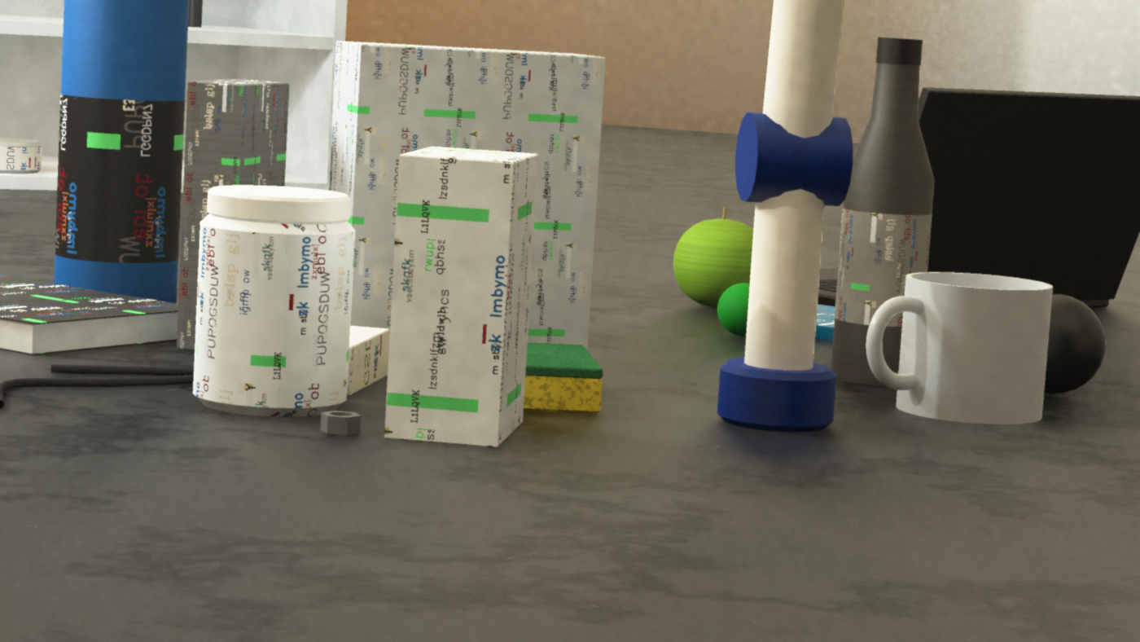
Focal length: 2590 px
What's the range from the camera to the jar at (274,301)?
around 1.45 m
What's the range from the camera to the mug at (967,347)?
around 1.59 m
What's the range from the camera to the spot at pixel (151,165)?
around 1.83 m
